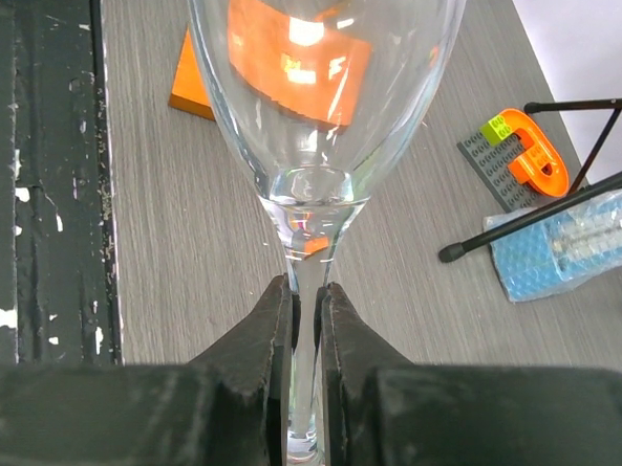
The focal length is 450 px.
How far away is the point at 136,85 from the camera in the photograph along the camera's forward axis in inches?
16.61

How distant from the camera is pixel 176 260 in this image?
1.239ft

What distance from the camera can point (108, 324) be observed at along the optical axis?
337 millimetres

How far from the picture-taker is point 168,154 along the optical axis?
0.410 meters

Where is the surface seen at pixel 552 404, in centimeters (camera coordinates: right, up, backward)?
(1.7, -1.2, -3.2)

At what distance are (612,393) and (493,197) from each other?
23.90 inches

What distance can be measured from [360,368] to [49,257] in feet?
1.076

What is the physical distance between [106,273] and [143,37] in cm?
24.3

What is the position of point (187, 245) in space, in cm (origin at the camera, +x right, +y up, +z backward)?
(-10.5, -1.1, -38.6)

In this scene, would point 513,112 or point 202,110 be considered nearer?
point 202,110

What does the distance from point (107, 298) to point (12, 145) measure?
14.1 centimetres

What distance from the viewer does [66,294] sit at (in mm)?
332

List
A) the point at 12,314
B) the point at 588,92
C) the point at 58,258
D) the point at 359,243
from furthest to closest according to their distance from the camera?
the point at 588,92, the point at 359,243, the point at 58,258, the point at 12,314

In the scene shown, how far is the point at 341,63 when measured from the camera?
0.343 feet

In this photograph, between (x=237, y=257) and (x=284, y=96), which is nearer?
(x=284, y=96)

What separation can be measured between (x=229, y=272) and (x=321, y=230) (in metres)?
0.291

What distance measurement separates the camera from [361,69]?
0.105 meters

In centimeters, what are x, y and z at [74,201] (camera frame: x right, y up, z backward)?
(-18.6, 2.5, -35.9)

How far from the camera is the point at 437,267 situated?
506 mm

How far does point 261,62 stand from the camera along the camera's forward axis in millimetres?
104

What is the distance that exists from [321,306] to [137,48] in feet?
1.348

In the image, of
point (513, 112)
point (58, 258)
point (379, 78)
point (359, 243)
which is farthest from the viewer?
point (513, 112)

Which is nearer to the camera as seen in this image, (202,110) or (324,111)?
(324,111)
